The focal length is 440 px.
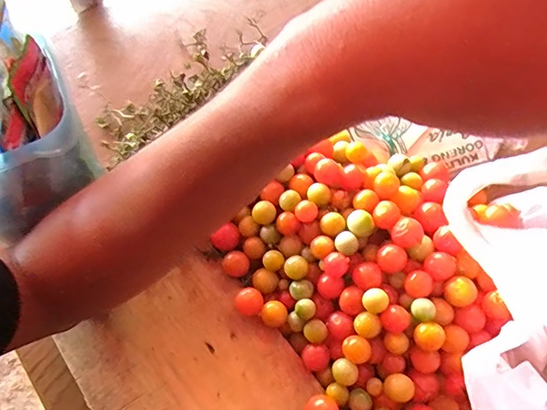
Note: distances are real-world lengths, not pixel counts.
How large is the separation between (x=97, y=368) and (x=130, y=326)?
0.116 ft

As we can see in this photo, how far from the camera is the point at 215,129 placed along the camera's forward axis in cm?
14.9

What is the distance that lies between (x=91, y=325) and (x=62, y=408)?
0.06 m

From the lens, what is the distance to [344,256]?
30.6 centimetres

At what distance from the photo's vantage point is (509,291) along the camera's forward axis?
243mm

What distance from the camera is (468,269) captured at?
307mm

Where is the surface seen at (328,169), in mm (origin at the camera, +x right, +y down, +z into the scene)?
(40, -26, 333)

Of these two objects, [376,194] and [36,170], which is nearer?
[36,170]

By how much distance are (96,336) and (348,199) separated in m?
0.21

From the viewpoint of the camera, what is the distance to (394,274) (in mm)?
306

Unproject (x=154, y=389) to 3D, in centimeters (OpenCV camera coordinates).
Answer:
(-8.3, 12.9, 29.9)

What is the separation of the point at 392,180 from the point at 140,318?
209 mm

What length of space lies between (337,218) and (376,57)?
20.6 cm

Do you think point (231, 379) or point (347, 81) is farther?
point (231, 379)

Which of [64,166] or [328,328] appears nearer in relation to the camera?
[64,166]

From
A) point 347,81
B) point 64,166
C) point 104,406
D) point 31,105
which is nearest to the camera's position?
point 347,81

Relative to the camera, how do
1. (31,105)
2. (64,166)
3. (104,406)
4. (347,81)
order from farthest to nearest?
(104,406) → (64,166) → (31,105) → (347,81)

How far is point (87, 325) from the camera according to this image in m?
0.32

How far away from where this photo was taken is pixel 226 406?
0.30 metres

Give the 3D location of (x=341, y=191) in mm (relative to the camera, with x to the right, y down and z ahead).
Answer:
(49, -9, 330)

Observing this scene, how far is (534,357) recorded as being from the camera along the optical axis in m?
0.29

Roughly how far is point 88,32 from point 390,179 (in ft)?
1.17

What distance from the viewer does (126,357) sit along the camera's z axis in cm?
30.6
